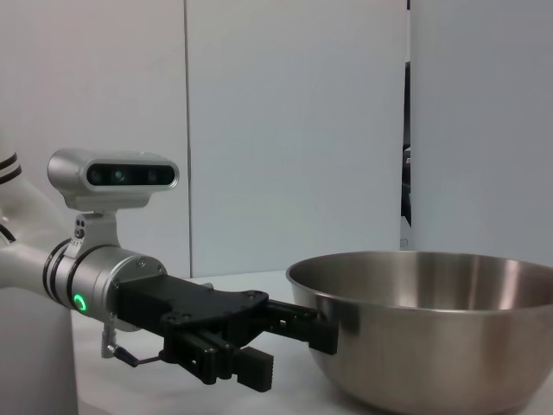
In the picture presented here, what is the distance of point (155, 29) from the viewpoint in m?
0.791

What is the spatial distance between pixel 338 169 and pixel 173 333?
668mm

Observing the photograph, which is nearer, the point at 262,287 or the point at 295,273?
the point at 295,273

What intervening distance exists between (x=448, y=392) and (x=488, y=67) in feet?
1.977

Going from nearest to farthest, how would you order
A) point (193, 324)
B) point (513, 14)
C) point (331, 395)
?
point (193, 324) → point (331, 395) → point (513, 14)

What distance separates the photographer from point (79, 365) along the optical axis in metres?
0.535

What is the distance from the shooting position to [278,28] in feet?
2.837

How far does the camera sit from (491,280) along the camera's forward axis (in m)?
0.510

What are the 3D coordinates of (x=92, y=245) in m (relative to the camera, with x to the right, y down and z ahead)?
(-0.148, 0.029, 0.409)

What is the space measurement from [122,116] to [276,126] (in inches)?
9.80

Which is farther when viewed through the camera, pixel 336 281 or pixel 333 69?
pixel 333 69

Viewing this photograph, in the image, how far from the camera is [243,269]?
0.897m

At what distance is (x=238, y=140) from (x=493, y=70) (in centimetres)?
41.1

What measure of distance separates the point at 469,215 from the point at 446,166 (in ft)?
0.320

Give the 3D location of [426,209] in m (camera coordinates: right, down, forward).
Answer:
(0.267, 0.002, 0.973)

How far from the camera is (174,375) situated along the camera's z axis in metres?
0.510

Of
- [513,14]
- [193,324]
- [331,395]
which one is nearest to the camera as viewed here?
[193,324]

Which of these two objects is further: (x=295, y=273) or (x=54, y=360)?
(x=54, y=360)

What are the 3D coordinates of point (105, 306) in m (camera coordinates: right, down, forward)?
(-0.124, 0.069, 0.371)

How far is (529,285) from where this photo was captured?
0.479 meters

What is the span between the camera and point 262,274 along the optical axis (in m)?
0.888

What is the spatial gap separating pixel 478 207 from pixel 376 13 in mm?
384

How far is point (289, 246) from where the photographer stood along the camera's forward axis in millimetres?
927
